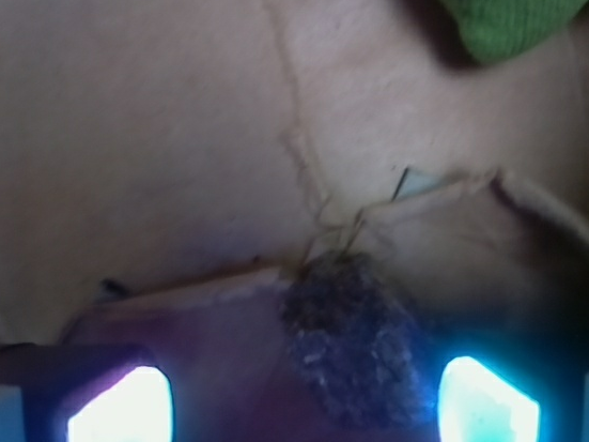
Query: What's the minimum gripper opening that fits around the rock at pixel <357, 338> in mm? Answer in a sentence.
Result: For the rock at pixel <357, 338>, the width is 26 mm.
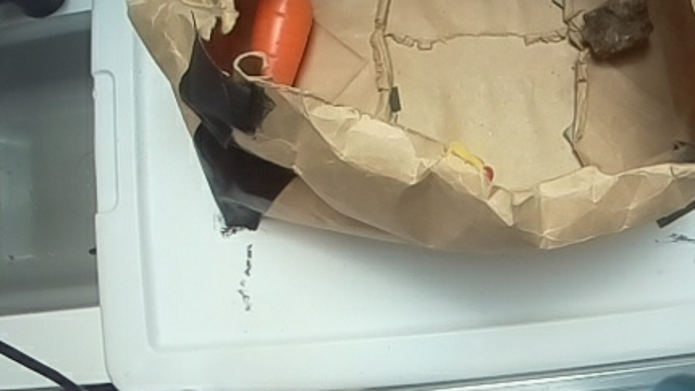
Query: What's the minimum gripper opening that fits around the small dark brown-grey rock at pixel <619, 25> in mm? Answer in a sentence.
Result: For the small dark brown-grey rock at pixel <619, 25>, the width is 36 mm.
